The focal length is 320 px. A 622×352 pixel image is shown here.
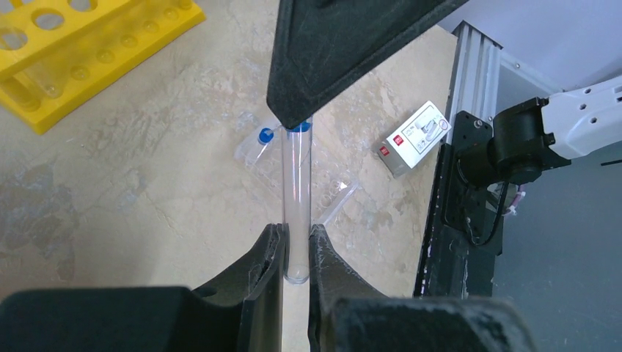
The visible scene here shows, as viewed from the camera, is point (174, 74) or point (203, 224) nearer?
point (203, 224)

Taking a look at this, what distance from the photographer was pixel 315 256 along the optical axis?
0.335ft

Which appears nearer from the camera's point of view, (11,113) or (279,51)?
(279,51)

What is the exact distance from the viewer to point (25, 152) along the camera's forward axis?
301 mm

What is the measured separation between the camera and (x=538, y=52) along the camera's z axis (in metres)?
0.593

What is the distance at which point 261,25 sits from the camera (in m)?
0.439

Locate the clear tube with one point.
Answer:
(298, 182)

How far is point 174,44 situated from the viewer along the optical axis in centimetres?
38.6

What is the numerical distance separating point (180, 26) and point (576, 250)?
690mm

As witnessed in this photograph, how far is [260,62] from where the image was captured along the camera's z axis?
422 mm

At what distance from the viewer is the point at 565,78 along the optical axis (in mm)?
625

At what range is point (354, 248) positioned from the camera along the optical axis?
39.6 centimetres

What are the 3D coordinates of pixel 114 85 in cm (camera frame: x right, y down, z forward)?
(-22.5, -10.4, 34.7)

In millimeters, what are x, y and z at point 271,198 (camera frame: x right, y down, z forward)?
(-53, 23, 376)

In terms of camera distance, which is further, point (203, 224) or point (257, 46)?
point (257, 46)

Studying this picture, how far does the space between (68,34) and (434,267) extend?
46.6 cm

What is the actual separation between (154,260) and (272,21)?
34.9cm

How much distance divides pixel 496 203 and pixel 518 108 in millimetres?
167
